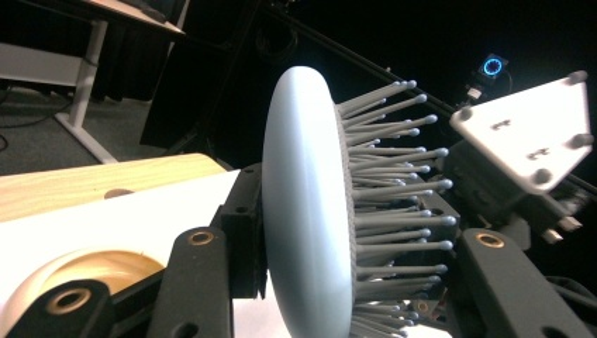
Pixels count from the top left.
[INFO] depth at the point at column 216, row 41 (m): 1.39
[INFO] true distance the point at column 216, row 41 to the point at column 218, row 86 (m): 0.20
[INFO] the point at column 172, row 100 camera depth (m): 1.51
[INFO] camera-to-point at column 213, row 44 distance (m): 1.34
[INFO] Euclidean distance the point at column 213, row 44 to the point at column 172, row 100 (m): 0.37
